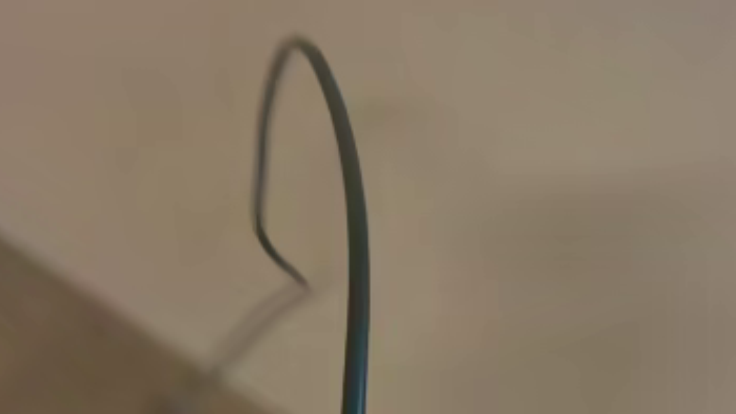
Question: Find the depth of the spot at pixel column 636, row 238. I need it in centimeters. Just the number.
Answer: 25.0

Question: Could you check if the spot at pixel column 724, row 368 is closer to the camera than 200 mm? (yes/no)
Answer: No.

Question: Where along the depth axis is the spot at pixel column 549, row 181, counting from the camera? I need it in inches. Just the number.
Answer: 9.9

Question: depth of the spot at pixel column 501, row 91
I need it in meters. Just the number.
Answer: 0.240

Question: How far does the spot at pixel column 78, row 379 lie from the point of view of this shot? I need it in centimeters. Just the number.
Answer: 46.0

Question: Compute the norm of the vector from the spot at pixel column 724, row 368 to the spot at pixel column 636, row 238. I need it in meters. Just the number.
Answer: 0.069

